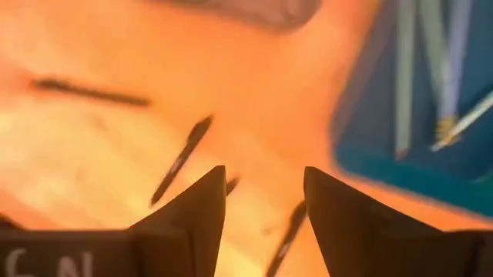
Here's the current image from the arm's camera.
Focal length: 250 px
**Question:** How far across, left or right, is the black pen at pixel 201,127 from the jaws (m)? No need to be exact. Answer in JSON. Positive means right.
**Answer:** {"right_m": -0.06}

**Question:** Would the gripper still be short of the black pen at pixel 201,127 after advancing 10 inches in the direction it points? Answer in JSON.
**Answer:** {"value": false}

